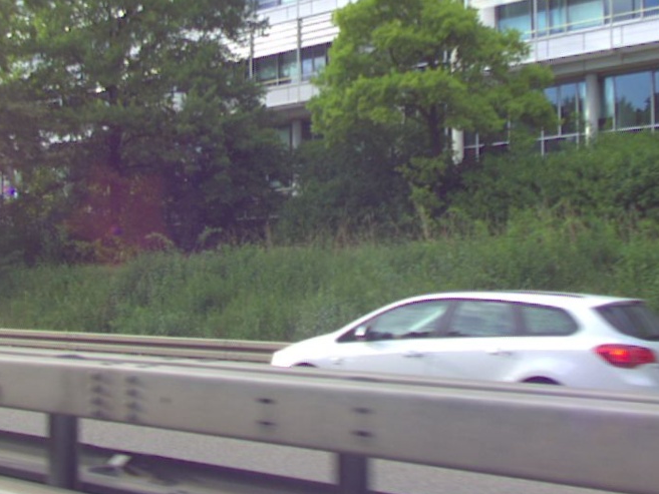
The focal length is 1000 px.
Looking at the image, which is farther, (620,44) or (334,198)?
(620,44)

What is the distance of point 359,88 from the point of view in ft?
82.5

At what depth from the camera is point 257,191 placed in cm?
3187

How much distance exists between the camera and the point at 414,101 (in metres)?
26.7

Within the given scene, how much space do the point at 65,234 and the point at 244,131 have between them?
314 inches

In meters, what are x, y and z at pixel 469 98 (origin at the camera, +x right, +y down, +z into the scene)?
(3.51, -3.67, 26.08)

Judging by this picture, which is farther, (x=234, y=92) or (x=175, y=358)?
(x=234, y=92)

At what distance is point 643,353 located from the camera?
8885mm

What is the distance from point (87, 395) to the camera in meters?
14.5

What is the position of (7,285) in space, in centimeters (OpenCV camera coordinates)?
(-924, 106, 2783)

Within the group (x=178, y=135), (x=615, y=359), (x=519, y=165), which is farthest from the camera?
(x=178, y=135)

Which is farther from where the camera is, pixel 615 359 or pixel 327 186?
pixel 327 186

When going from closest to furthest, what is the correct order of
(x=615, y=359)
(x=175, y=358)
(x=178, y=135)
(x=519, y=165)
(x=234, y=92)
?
1. (x=615, y=359)
2. (x=175, y=358)
3. (x=519, y=165)
4. (x=178, y=135)
5. (x=234, y=92)

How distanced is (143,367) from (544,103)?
13925 millimetres

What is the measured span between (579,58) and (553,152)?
8882mm

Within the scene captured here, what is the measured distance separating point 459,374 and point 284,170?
2440cm

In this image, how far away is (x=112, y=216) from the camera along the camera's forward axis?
1333 inches

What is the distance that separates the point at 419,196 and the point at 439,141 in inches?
233

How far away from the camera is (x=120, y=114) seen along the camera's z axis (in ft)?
96.0

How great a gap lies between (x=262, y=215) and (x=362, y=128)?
8167 mm

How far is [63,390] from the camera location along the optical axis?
599 inches

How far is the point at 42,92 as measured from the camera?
3161 centimetres

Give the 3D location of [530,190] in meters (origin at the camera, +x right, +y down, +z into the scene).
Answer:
(4.68, -1.29, 24.38)
